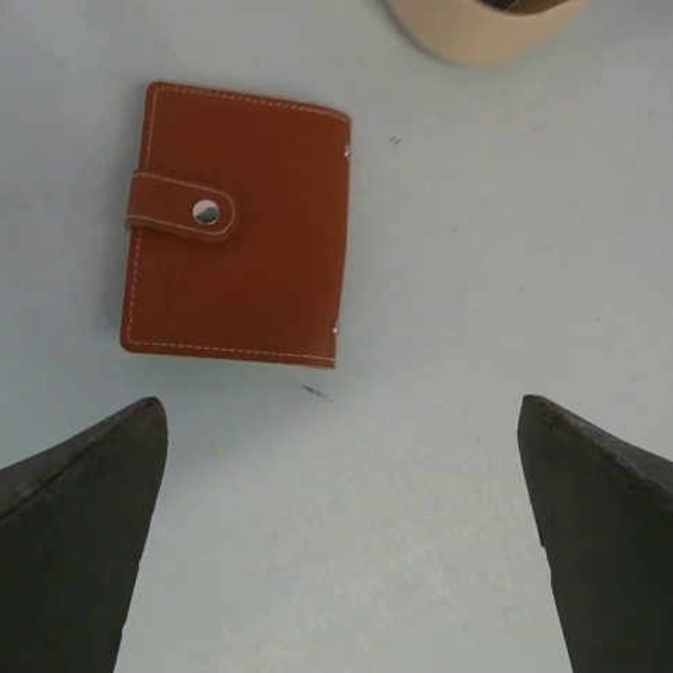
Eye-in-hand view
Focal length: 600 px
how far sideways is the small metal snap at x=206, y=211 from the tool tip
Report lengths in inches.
Best guess: 2.0 in left.
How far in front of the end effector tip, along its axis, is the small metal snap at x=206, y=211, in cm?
Something like 9.6 cm.
